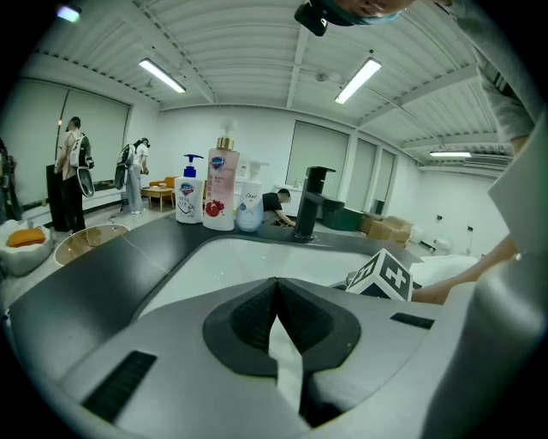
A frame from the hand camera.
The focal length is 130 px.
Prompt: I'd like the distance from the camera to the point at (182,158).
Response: 301 cm

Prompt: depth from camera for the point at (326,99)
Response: 220 cm

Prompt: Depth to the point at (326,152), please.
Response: 319 cm

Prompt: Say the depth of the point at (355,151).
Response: 315 cm

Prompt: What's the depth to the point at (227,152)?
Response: 26 cm

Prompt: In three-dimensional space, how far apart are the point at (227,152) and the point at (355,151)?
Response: 415 cm

